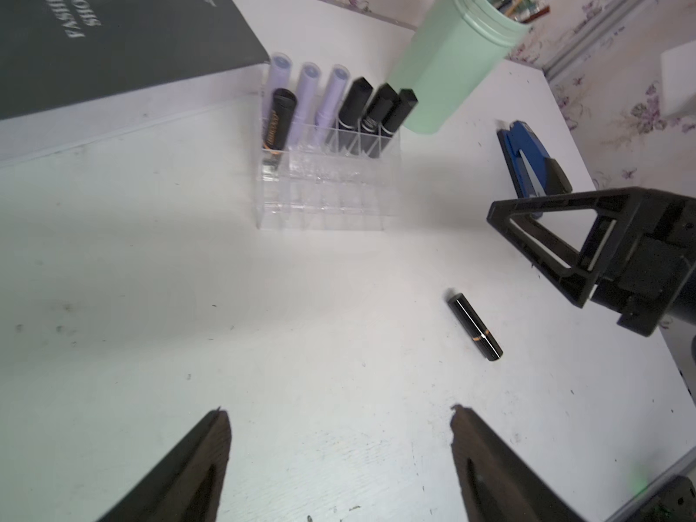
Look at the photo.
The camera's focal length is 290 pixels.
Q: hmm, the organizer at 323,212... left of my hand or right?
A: My answer: left.
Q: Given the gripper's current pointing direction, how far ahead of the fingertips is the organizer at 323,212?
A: 0.243 m forward.
